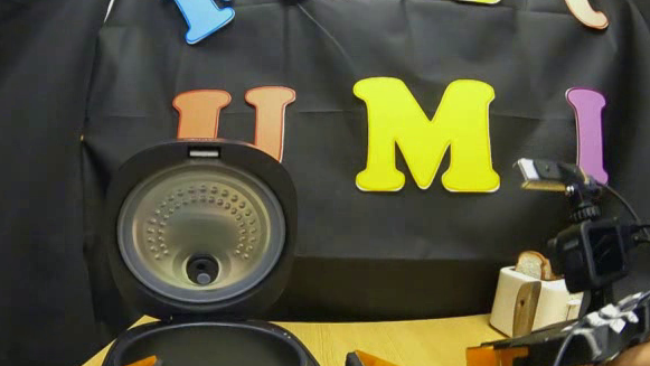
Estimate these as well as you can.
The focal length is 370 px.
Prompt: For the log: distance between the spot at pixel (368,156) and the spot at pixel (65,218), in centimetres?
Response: 77.7

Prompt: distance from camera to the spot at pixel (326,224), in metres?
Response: 0.768

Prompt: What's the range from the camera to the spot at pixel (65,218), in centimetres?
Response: 74.0

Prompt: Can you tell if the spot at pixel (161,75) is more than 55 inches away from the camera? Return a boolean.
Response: False

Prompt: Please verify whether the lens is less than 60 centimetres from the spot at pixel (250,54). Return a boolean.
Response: False

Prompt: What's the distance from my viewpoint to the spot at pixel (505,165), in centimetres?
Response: 72.9

